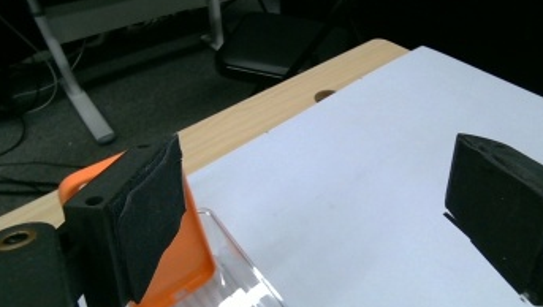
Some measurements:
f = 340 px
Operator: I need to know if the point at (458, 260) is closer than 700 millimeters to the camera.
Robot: Yep.
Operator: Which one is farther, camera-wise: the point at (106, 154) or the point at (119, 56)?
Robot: point at (119, 56)
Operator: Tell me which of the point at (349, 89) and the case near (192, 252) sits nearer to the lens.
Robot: case near (192, 252)
